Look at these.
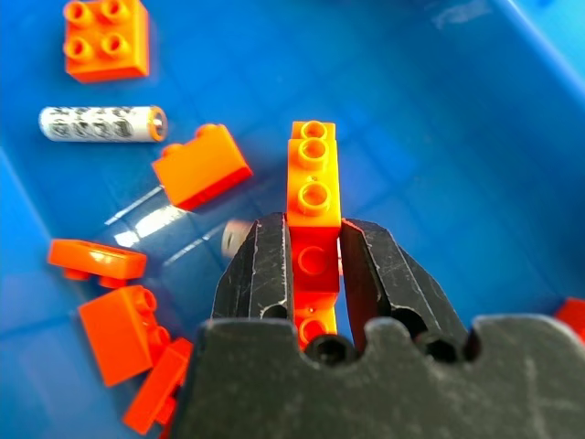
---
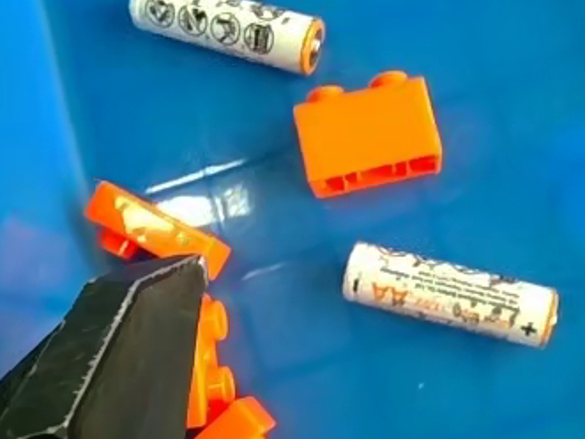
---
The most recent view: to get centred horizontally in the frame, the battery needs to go left.
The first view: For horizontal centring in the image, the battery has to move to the right.
